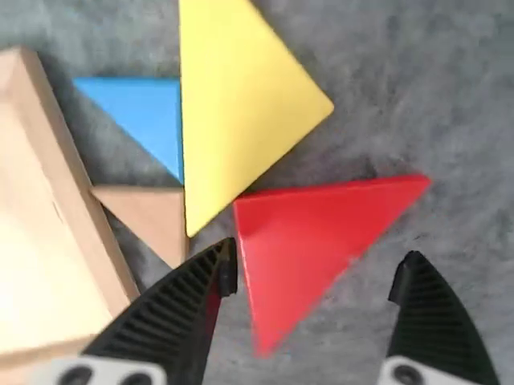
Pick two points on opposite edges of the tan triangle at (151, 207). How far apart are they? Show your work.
True size ≈ 2.2 cm
Opposite edges: (131, 230), (170, 188)
Size in the image = √((170 - 131)² + (230 - 188)²) = 57 px
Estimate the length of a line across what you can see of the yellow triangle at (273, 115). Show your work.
True size ≈ 4.8 cm
Opposite edges: (182, 118), (330, 114)
Size in the image = √((330 - 182)² + (118 - 114)²) = 148 px
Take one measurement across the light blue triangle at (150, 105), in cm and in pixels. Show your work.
True size ≈ 2.4 cm
Opposite edges: (126, 132), (176, 78)
Size in the image = √((176 - 126)² + (132 - 78)²) = 74 px
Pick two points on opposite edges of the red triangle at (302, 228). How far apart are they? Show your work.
True size ≈ 4.2 cm
Opposite edges: (263, 191), (345, 269)
Size in the image = √((345 - 263)² + (269 - 191)²) = 113 px
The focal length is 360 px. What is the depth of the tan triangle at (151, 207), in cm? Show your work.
Depth = focal length · true size / size in the image = 360 · 2.2 / 57 = 13.9 cm
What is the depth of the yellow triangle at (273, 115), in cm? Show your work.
Depth = focal length · true size / size in the image = 360 · 4.8 / 148 = 11.7 cm
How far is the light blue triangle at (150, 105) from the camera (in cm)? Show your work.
Depth = focal length · true size / size in the image = 360 · 2.4 / 74 = 11.7 cm
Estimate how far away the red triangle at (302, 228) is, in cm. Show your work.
Depth = focal length · true size / size in the image = 360 · 4.2 / 113 = 13.4 cm
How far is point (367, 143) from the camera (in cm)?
12.8
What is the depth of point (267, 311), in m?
0.140
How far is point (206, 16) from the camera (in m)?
0.110
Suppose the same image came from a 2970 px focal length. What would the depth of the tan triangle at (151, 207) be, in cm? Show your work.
Depth = focal length · true size / size in the image = 2970 · 2.2 / 57 = 114.6 cm
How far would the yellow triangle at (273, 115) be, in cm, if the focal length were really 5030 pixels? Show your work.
Depth = focal length · true size / size in the image = 5030 · 4.8 / 148 = 163.1 cm
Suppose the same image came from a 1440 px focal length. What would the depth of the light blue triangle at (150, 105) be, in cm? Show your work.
Depth = focal length · true size / size in the image = 1440 · 2.4 / 74 = 46.7 cm
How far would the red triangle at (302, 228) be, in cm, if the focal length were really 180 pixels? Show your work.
Depth = focal length · true size / size in the image = 180 · 4.2 / 113 = 6.7 cm
